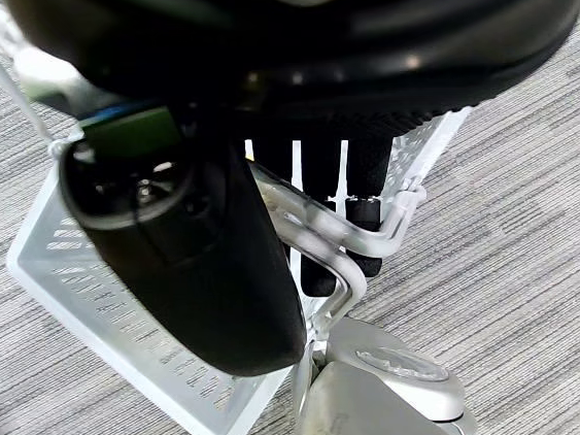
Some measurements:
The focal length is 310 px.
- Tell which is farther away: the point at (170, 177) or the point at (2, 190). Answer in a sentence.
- In terms of distance to the camera, between the point at (170, 177) and the point at (2, 190) the larger belongs to the point at (2, 190).
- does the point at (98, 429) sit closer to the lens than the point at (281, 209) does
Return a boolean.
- false
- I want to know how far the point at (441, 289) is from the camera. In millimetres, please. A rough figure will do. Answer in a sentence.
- The point at (441, 289) lies at roughly 532 millimeters from the camera.
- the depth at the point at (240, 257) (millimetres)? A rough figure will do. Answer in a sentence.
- In camera coordinates, the point at (240, 257) has a depth of 66 millimeters.
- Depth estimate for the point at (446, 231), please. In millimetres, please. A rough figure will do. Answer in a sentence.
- Looking through the camera, the point at (446, 231) is about 554 millimeters away.
